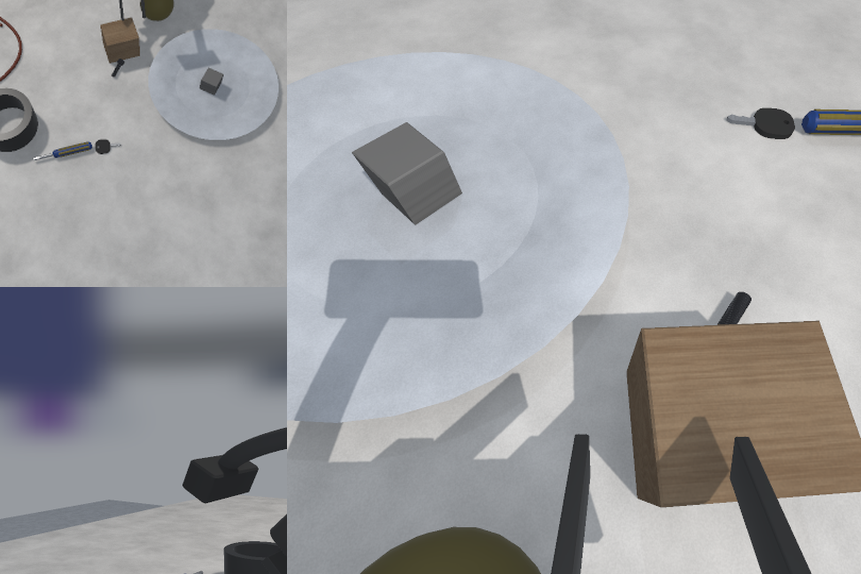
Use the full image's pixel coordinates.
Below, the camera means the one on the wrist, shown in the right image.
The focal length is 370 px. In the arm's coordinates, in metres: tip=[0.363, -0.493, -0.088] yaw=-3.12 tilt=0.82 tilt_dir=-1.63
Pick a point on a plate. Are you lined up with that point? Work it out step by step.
Plate: at (387, 281)
Where the gripper would land if lowered straight down: (655, 456)
Offset right in the image ≈ -0.121 m
Offset up in the image ≈ 0.080 m
Image right, in the arm's axes = (cos(yaw), sin(yaw)) = (cos(-3.12), sin(-3.12)) = (-1.000, -0.022)
Image up, in the arm's axes = (-sin(yaw), cos(yaw)) = (0.022, -1.000)
Move = offset right · image right + offset up · image up = -0.121 · (-1.000, -0.022) + 0.080 · (0.022, -1.000) = (0.123, -0.077) m
Target = tip + move = (0.363, -0.493) + (0.123, -0.077) = (0.486, -0.570) m
Length of the move = √(0.123² + (-0.077)²) = 0.145 m
Lined up (within 0.02 m)? 0.145 ≥ 0.02, so no
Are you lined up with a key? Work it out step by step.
Key: at (767, 122)
Where the gripper would land if lowered straight down: (655, 456)
Offset right in the image ≈ 0.096 m
Offset up in the image ≈ 0.212 m
Image right, in the arm's axes = (cos(yaw), sin(yaw)) = (cos(-3.12), sin(-3.12)) = (-1.000, -0.022)
Image up, in the arm's axes = (-sin(yaw), cos(yaw)) = (0.022, -1.000)
Move = offset right · image right + offset up · image up = 0.096 · (-1.000, -0.022) + 0.212 · (0.022, -1.000) = (-0.091, -0.214) m
Target = tip + move = (0.363, -0.493) + (-0.091, -0.214) = (0.272, -0.707) m
Length of the move = √((-0.091)² + (-0.214)²) = 0.233 m
Lined up (within 0.02 m)? 0.233 ≥ 0.02, so no
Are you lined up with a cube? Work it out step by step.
Cube: at (409, 171)
Where the gripper would land if lowered straight down: (655, 456)
Offset right in the image ≈ -0.108 m
Offset up in the image ≈ 0.122 m
Image right, in the arm's axes = (cos(yaw), sin(yaw)) = (cos(-3.12), sin(-3.12)) = (-1.000, -0.022)
Image up, in the arm's axes = (-sin(yaw), cos(yaw)) = (0.022, -1.000)
Move = offset right · image right + offset up · image up = -0.108 · (-1.000, -0.022) + 0.122 · (0.022, -1.000) = (0.111, -0.120) m
Target = tip + move = (0.363, -0.493) + (0.111, -0.120) = (0.474, -0.613) m
Length of the move = √(0.111² + (-0.120)²) = 0.163 m
Lined up (within 0.02 m)? 0.163 ≥ 0.02, so no
